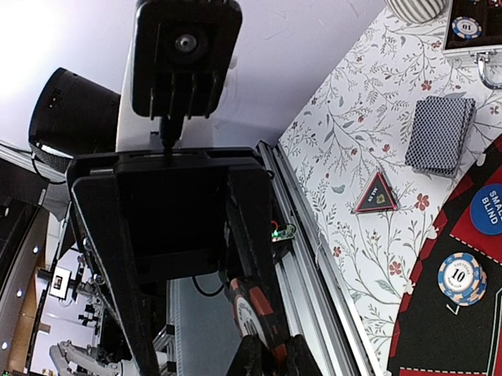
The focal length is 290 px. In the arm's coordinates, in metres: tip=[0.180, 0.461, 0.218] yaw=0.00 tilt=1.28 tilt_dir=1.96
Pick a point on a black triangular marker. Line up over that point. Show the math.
Black triangular marker: pixel (378, 199)
Going straight down, the gripper lands at: (457, 342)
Error right in the image: about -0.044 m
Error up in the image: about 0.183 m
Image right, in the arm's axes = (cos(yaw), sin(yaw)) = (cos(0.00), sin(0.00)) = (1.000, 0.000)
Image up, in the arm's axes = (-sin(yaw), cos(yaw)) = (0.000, 1.000)
Move = error right * image right + error up * image up = -0.044 * (1.000, 0.000) + 0.183 * (0.000, 1.000) = (-0.044, 0.183) m
New position = tip + move = (0.180, 0.461) + (-0.044, 0.183) = (0.136, 0.644) m
Distance to move = sqrt((-0.044)^2 + 0.183^2) = 0.188 m
Already lined up (within 0.02 m)? 0.188 >= 0.02, so no
